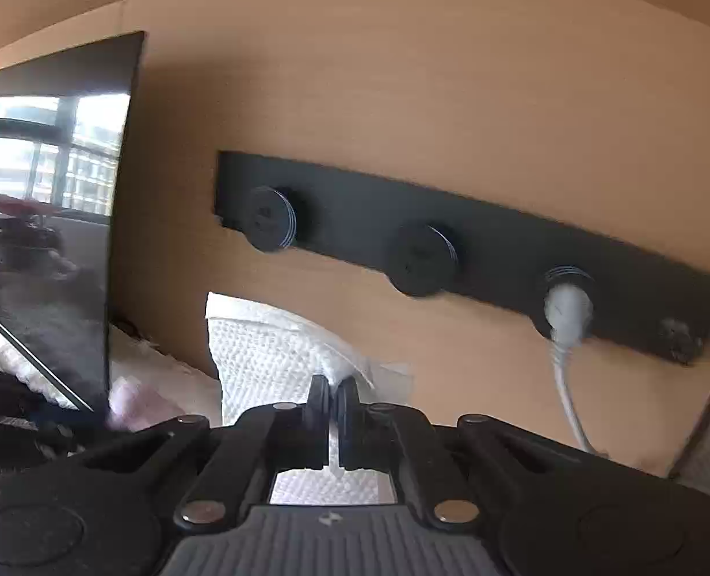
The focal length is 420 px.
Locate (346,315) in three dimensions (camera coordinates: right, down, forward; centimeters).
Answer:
(-0.8, 2.8, 43.3)

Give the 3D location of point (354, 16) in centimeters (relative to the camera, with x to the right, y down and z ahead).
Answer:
(0.2, -25.4, 34.6)

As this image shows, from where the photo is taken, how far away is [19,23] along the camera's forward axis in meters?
0.480

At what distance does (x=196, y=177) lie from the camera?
1.519 ft

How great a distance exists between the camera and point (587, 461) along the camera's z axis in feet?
0.219

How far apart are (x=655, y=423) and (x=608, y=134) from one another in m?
0.271

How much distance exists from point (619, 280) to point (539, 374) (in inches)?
4.56

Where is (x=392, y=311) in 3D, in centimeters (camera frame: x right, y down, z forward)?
(3.6, 2.2, 41.1)

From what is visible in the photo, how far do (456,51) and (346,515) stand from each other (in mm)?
362

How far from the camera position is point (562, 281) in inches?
11.54

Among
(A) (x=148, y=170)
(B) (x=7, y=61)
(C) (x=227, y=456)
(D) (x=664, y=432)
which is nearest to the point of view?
(C) (x=227, y=456)

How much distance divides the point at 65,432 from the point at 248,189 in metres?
0.306

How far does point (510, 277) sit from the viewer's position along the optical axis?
34.2 cm

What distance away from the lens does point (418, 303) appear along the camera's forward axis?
1.310ft

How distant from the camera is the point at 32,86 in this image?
40.1cm

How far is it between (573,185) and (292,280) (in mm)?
289

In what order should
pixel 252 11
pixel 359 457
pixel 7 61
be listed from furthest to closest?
pixel 7 61
pixel 252 11
pixel 359 457

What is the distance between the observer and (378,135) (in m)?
0.367

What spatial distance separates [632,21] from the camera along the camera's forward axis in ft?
0.816

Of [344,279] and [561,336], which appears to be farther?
[344,279]

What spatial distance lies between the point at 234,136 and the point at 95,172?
0.153 m

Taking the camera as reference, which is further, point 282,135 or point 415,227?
point 282,135

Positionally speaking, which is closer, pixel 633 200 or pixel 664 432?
pixel 633 200
